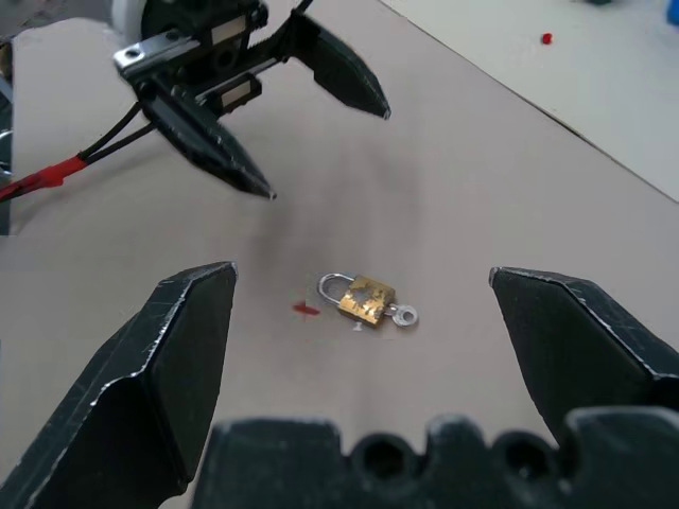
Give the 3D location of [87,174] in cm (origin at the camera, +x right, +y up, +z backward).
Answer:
(-20.0, 6.5, -33.8)

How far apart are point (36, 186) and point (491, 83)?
38.4 cm

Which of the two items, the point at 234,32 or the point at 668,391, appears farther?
the point at 234,32

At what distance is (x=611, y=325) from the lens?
0.216ft

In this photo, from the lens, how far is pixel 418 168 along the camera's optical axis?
30.4cm

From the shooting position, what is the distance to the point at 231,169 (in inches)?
6.47

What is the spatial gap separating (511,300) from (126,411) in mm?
79

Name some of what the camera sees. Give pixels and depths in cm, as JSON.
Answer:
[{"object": "key", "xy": [403, 315], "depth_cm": 22.7}, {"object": "silvery shackle", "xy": [332, 288], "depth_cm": 24.4}]

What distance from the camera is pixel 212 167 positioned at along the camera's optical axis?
168 mm

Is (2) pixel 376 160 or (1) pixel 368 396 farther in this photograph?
(2) pixel 376 160

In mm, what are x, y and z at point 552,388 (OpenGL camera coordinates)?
(41, -25, -78)

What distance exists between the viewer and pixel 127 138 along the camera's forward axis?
0.34 metres

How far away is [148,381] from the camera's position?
0.06 m

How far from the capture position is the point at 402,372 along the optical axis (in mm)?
207

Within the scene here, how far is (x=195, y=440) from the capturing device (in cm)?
7.1

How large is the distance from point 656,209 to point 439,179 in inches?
5.36

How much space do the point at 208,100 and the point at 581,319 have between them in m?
0.19

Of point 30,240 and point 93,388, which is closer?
point 93,388
